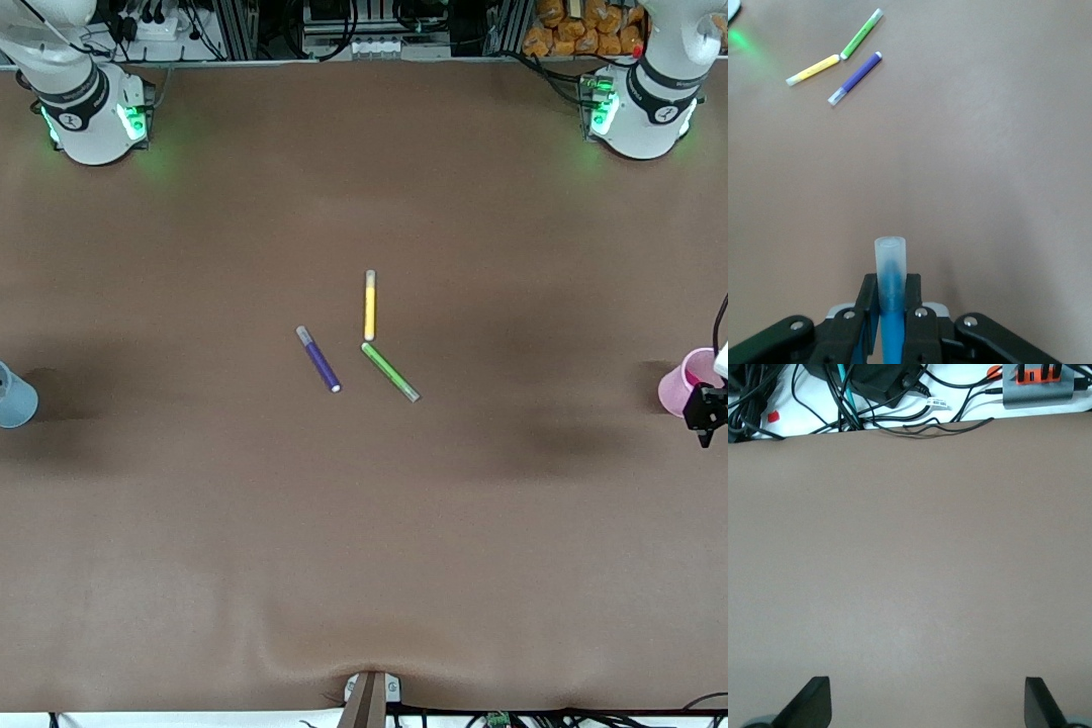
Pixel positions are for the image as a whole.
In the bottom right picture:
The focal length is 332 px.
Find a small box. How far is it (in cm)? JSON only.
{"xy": [1036, 384], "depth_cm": 43.8}
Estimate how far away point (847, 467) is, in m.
0.480
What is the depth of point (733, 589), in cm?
46.3
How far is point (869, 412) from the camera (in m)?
0.498
